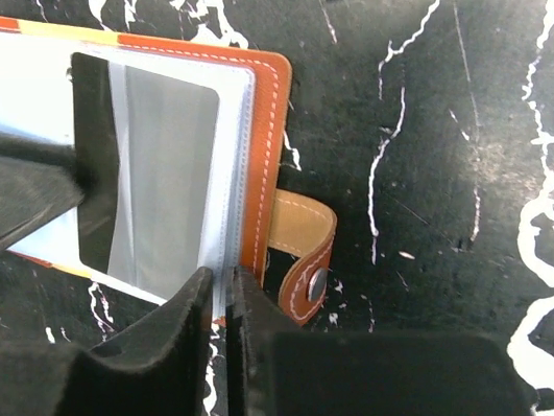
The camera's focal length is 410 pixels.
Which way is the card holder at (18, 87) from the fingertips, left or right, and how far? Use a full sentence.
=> Centering the tool tip on the card holder at (18, 87) calls for a sideways translation of 7.6 centimetres to the left.
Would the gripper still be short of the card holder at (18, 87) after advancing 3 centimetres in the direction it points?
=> Yep
